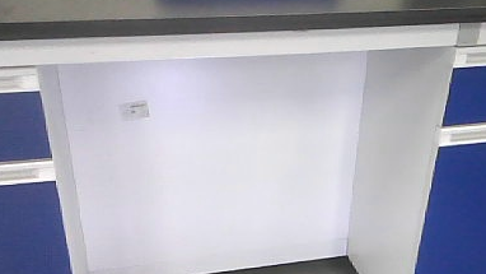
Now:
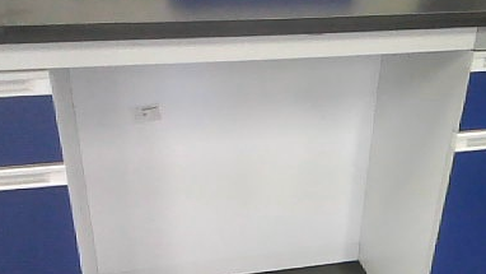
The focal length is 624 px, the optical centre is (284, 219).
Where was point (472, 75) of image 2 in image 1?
[455, 71]
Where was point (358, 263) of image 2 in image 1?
[346, 258]
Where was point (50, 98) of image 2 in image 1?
[38, 95]
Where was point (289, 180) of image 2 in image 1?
[277, 176]
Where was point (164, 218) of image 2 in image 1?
[154, 214]
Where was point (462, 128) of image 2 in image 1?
[445, 123]
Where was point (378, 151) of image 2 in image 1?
[365, 146]
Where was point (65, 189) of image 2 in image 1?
[54, 185]
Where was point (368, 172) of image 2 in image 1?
[355, 168]
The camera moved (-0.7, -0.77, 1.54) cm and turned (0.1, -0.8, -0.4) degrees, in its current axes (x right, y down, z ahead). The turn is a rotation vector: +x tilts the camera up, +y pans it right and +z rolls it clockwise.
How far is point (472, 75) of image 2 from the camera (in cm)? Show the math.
Match in image 1: (455, 71)
Lens distortion: small
Corrected for the turn = (455, 71) rotated by (-0.1, 0.8, 0.4) degrees = (465, 73)
Parallax in x = 465 - 472 = -7 px, too small to triangulate
Depth: about 103.8 cm
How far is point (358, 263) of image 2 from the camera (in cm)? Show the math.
Match in image 1: (346, 258)
Lens distortion: small
Corrected for the turn = (346, 258) rotated by (-0.1, 0.8, 0.4) degrees = (355, 260)
Parallax in x = 355 - 358 = -3 px, too small to triangulate
Depth: about 166.2 cm
